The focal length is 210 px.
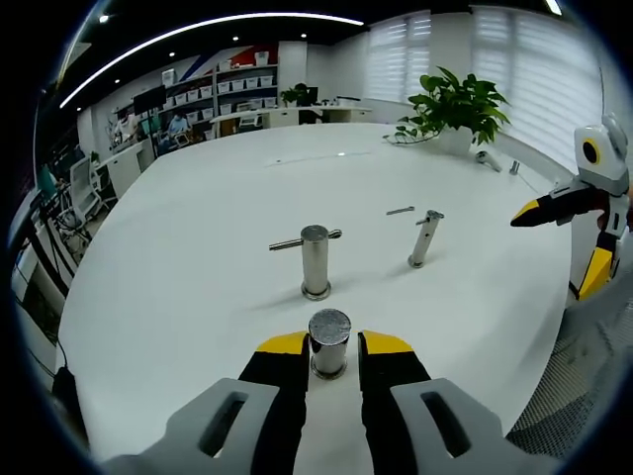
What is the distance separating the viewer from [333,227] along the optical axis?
0.261 metres

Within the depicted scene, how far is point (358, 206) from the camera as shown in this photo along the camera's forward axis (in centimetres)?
30.3

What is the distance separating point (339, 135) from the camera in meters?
0.731

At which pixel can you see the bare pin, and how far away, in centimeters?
(328, 332), 9.4 centimeters

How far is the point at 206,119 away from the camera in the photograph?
11.445 feet

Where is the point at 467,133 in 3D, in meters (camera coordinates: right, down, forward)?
(0.494, -0.394, 0.566)

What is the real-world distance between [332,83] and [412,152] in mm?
4912

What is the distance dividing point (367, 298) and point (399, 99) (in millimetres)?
3553

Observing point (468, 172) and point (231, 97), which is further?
point (231, 97)

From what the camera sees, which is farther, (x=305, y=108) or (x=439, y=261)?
(x=305, y=108)

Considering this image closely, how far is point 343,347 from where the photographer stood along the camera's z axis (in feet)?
0.325

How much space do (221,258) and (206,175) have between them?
0.315m

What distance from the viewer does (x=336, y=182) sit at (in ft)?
1.206

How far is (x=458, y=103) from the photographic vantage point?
508 millimetres

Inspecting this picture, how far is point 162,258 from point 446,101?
885mm

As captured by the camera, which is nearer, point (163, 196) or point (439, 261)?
point (439, 261)

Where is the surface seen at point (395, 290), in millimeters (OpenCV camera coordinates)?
(60, 46, 186)

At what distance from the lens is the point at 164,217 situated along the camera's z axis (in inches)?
10.90
